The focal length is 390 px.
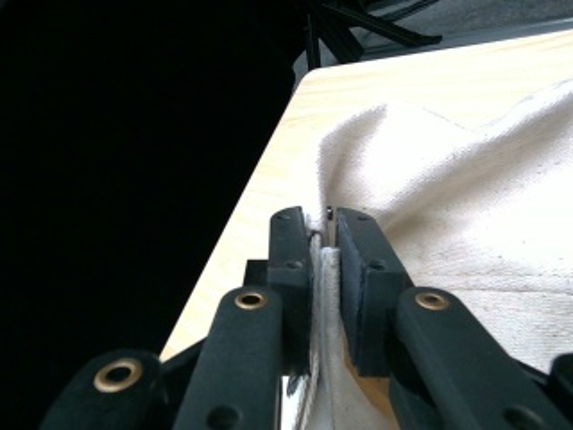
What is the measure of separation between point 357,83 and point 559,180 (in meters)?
0.429

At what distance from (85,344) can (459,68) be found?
3.864 feet

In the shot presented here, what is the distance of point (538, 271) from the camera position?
0.149 meters

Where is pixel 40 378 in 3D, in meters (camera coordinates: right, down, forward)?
(-0.683, 0.455, 1.072)

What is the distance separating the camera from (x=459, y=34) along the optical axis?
137.1cm

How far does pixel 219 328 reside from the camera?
6.5 cm

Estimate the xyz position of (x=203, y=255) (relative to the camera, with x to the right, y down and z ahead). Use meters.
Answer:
(-0.286, 0.139, 1.341)

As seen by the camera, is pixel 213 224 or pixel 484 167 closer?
pixel 484 167

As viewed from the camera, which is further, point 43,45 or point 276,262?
point 43,45

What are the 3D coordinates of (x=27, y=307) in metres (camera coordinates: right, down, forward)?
(-0.685, 0.245, 1.022)

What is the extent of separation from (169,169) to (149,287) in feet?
1.240

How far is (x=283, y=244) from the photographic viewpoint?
0.091 m

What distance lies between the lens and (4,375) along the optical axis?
1.015 metres

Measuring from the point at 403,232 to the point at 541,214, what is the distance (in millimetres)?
55

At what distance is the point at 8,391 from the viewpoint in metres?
1.028

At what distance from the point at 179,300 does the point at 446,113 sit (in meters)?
1.104

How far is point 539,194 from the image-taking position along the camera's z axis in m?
0.161

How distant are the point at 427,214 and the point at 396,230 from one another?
1.5cm

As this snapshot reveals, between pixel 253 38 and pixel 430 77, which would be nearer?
pixel 430 77

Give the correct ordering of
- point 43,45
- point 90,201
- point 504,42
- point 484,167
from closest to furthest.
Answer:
point 484,167 < point 504,42 < point 43,45 < point 90,201

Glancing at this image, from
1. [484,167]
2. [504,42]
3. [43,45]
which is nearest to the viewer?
[484,167]

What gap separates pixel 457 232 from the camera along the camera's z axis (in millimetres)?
167

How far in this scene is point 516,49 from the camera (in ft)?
1.330
